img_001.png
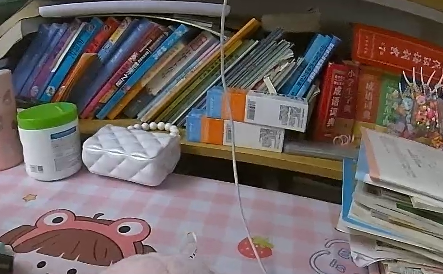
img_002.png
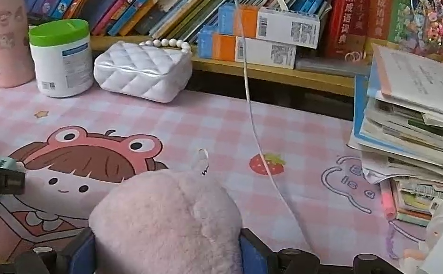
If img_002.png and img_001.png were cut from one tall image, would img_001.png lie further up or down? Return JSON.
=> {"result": "up"}
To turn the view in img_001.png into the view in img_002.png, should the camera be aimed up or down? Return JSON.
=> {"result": "down"}
